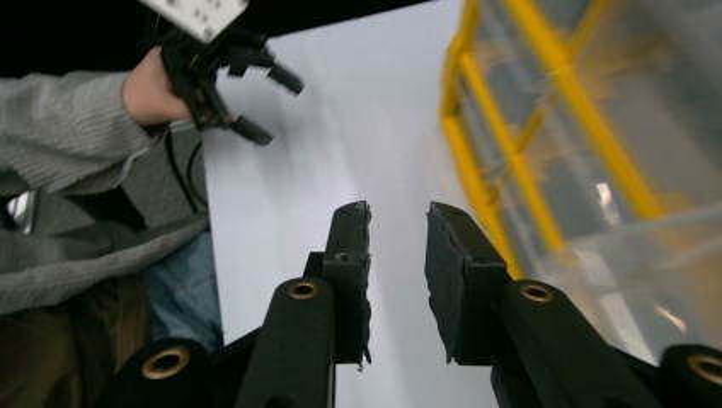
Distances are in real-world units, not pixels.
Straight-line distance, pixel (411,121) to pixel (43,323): 473 millimeters.
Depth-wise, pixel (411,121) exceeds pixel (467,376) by 140 millimeters.
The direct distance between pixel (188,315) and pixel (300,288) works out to 498 millimeters.
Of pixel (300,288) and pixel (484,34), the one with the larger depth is pixel (484,34).
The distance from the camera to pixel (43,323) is 387 millimeters.
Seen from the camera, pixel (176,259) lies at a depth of 522 millimeters.
